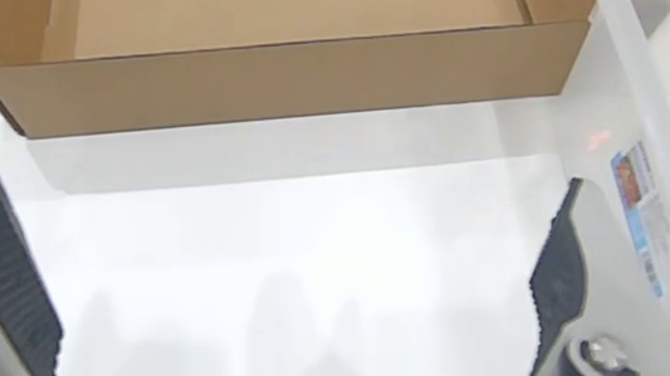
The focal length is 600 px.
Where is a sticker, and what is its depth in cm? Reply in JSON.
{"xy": [632, 174], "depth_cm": 23.4}
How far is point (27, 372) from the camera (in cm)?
9.0
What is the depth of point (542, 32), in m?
0.271
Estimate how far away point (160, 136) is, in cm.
31.6
